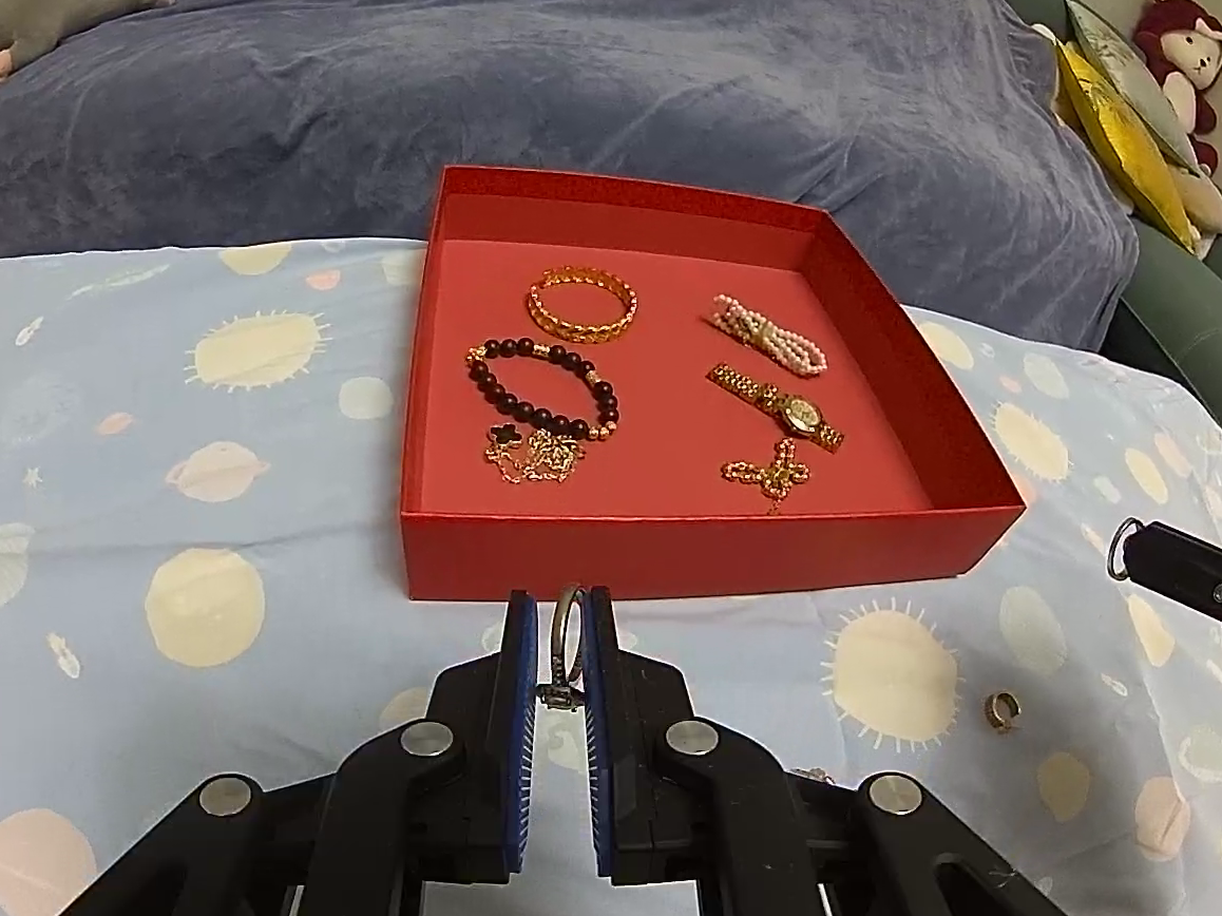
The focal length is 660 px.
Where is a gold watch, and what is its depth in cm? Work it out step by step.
Pixel: (778, 406)
Opposite edges: (723, 365), (839, 447)
Apparent span = √((839 - 723)² + (447 - 365)²) = 142 px
Real span ≈ 7.0 cm
Distance from the camera = focal length · real span / apparent span = 660 · 7.0 / 142 = 32.5 cm
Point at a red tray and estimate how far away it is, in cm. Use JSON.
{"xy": [666, 548], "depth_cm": 20.3}
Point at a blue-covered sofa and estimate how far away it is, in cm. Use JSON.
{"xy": [510, 4], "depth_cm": 84.7}
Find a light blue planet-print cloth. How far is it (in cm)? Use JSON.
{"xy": [140, 586], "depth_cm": 19.4}
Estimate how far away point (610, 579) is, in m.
0.213
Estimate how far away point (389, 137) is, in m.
0.679
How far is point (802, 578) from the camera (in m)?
0.231
